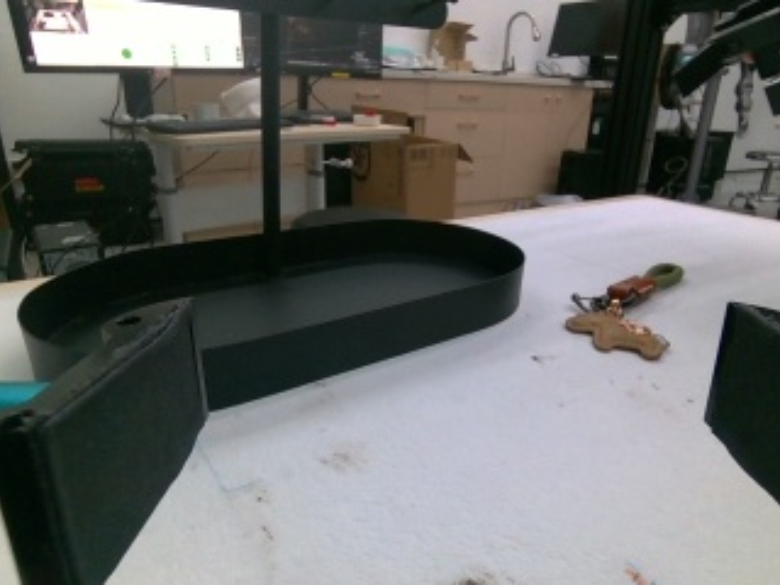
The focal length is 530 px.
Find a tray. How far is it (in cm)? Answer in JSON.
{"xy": [288, 303], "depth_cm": 33.6}
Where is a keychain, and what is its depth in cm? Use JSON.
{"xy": [620, 320], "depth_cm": 31.5}
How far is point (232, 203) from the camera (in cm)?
192.0
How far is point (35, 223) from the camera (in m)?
2.391
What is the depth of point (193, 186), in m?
1.839
